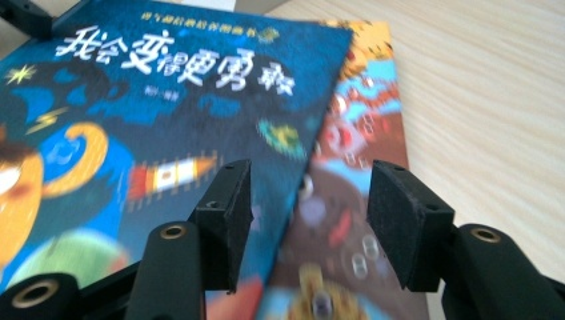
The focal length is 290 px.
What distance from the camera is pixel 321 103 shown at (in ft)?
0.540

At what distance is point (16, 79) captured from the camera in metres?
0.179

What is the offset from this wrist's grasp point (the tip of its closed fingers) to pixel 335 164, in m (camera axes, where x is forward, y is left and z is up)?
(0.027, -0.017, 0.004)

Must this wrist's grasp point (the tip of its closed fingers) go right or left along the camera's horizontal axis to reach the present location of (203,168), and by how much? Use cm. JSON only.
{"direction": "left", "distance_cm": 4.2}

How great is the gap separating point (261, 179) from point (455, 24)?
0.767ft

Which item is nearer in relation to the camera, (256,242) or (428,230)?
(428,230)

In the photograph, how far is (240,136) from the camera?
0.451 ft

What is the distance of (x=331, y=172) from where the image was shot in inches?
5.39

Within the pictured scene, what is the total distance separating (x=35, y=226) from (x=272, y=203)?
8.6 centimetres

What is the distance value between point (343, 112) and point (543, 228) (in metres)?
0.119

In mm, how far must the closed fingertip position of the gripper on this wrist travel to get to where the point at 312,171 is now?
29

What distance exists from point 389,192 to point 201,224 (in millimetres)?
52

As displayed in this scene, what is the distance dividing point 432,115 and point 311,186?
4.43 inches

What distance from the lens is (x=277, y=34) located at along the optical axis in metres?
0.201

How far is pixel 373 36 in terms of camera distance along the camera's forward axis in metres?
0.204

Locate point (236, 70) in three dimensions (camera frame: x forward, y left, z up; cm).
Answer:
(18.0, 2.8, 5.6)

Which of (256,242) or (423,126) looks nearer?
(256,242)

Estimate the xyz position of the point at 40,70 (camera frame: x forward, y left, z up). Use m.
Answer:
(0.184, 0.154, 0.057)

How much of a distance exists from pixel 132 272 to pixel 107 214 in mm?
55

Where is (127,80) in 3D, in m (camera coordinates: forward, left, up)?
(0.174, 0.094, 0.048)

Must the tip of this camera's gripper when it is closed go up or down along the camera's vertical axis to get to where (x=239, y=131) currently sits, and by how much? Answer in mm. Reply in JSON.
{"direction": "up", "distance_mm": 20}

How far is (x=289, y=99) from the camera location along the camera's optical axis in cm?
16.2

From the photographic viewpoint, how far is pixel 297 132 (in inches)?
5.55

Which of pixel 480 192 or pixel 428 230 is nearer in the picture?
pixel 428 230

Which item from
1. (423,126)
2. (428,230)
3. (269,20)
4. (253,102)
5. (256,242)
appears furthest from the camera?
(269,20)

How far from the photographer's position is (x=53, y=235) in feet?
0.328

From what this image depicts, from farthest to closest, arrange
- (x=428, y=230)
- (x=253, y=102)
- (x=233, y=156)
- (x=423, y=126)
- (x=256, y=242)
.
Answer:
(x=423, y=126) > (x=253, y=102) > (x=233, y=156) > (x=256, y=242) > (x=428, y=230)
